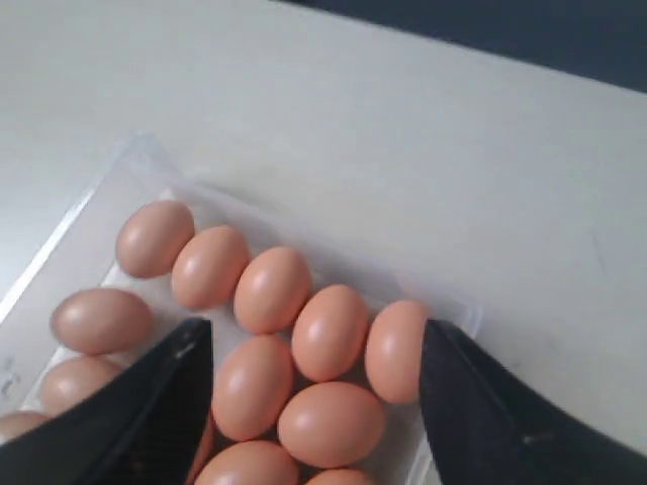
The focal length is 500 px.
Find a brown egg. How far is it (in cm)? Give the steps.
Location: (331, 424)
Endpoints: (278, 424), (384, 424)
Size in pixels = 384 - 278 = 106 px
Actual size ≈ 5.4 cm
Depth = focal length · actual size / size in pixels = 500 · 5.4 / 106 = 25.5 cm
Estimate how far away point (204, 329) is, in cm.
10.8
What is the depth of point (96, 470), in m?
0.060
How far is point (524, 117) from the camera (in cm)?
36.5
